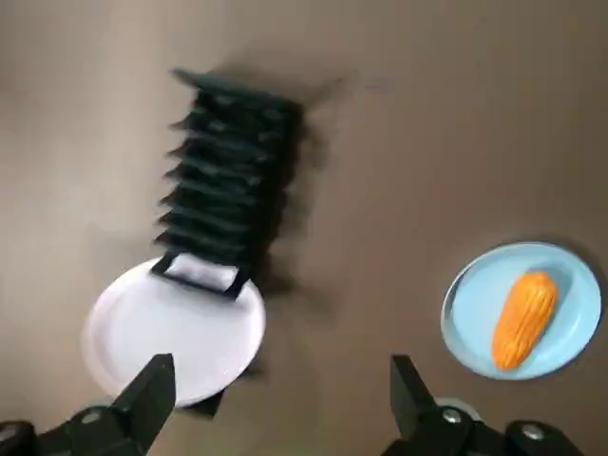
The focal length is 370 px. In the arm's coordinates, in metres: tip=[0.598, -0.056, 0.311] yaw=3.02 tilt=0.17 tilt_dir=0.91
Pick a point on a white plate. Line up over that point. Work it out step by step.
White plate: at (146, 315)
Spot straight below the gripper: (321, 208)
Offset right in the picture ≈ -0.199 m
Offset up in the picture ≈ -0.112 m
Picture right, in the arm's axes = (cos(yaw), sin(yaw)) = (cos(3.02), sin(3.02)) = (-0.993, 0.121)
Picture up, in the arm's axes = (-sin(yaw), cos(yaw)) = (-0.121, -0.993)
Move = offset right × picture right + offset up × picture up = -0.199 × (-0.993, 0.121) + (-0.112) × (-0.121, -0.993) = (0.211, 0.087) m
Goal = tip + move = (0.598, -0.056) + (0.211, 0.087) = (0.809, 0.031) m
Distance to move = √(0.211² + 0.087²) = 0.228 m
Lined up before moving (within 0.02 m)? 0.228 ≥ 0.02, so no
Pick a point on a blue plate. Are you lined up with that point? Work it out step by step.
Blue plate: at (476, 296)
Spot straight below the gripper: (321, 208)
Offset right in the picture ≈ 0.196 m
Offset up in the picture ≈ -0.112 m
Picture right, in the arm's axes = (cos(yaw), sin(yaw)) = (cos(3.02), sin(3.02)) = (-0.993, 0.121)
Picture up, in the arm's axes = (-sin(yaw), cos(yaw)) = (-0.121, -0.993)
Move = offset right × picture right + offset up × picture up = 0.196 × (-0.993, 0.121) + (-0.112) × (-0.121, -0.993) = (-0.181, 0.135) m
Goal = tip + move = (0.598, -0.056) + (-0.181, 0.135) = (0.417, 0.079) m
Distance to move = √((-0.181)² + 0.135²) = 0.226 m
Lined up (within 0.02 m)? 0.226 ≥ 0.02, so no
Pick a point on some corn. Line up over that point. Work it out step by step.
Corn: at (528, 309)
Spot straight below the gripper: (321, 208)
Offset right in the picture ≈ 0.242 m
Offset up in the picture ≈ -0.107 m
Picture right, in the arm's axes = (cos(yaw), sin(yaw)) = (cos(3.02), sin(3.02)) = (-0.993, 0.121)
Picture up, in the arm's axes = (-sin(yaw), cos(yaw)) = (-0.121, -0.993)
Move = offset right × picture right + offset up × picture up = 0.242 × (-0.993, 0.121) + (-0.107) × (-0.121, -0.993) = (-0.227, 0.136) m
Goal = tip + move = (0.598, -0.056) + (-0.227, 0.136) = (0.371, 0.080) m
Distance to move = √((-0.227)² + 0.136²) = 0.265 m
Lined up before moving (within 0.02 m)? 0.265 ≥ 0.02, so no
